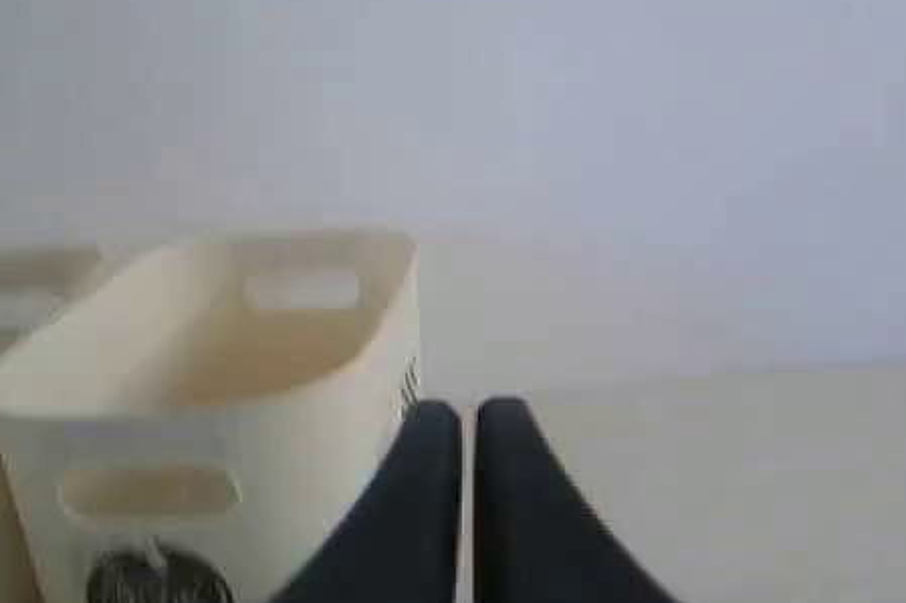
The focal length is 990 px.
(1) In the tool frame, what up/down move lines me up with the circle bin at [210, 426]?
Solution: 15.6 cm down
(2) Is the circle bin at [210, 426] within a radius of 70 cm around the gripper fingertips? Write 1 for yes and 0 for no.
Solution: 1
